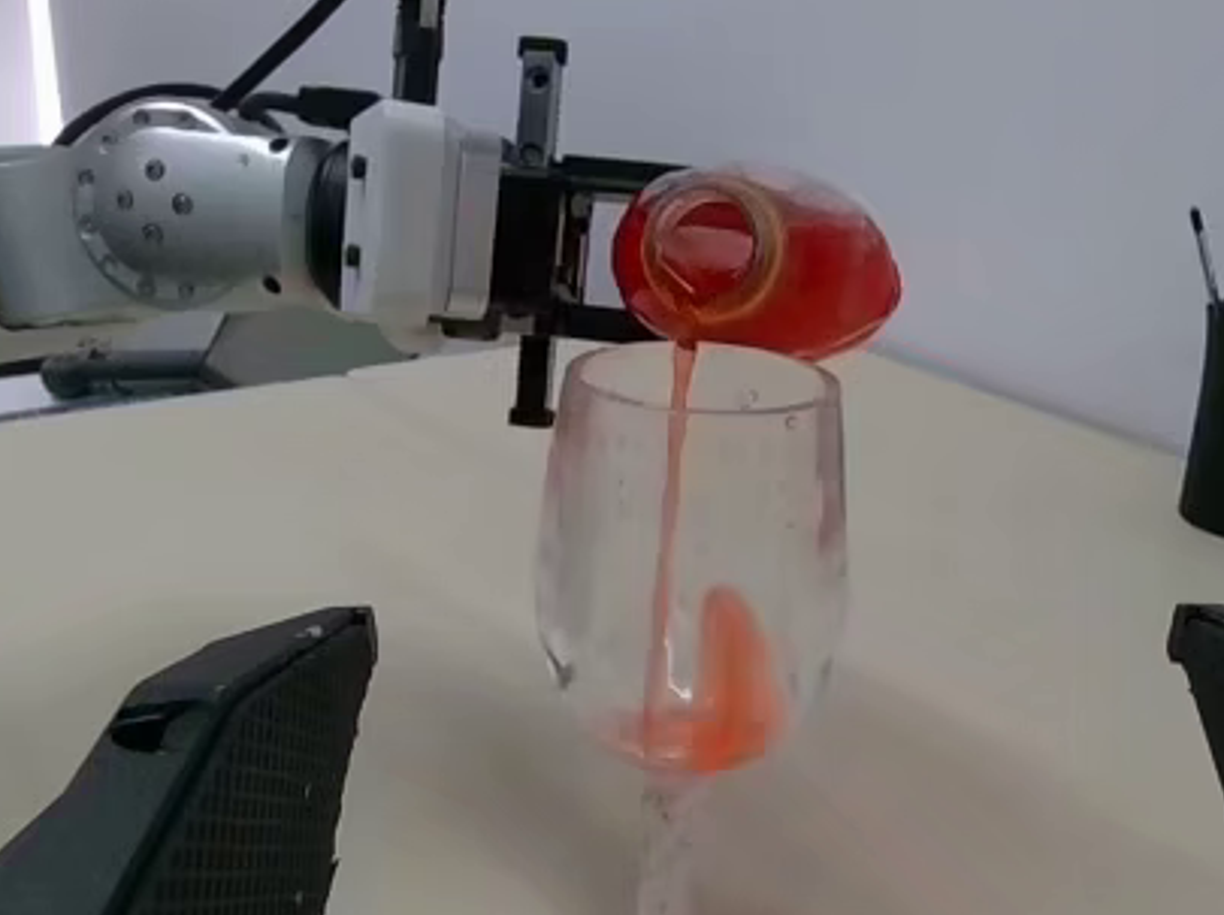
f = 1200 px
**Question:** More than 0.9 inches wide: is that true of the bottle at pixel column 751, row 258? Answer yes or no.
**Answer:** Yes

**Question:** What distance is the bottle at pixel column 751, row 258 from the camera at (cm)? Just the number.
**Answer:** 28.9

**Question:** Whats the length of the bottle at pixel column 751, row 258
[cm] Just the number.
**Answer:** 7.4

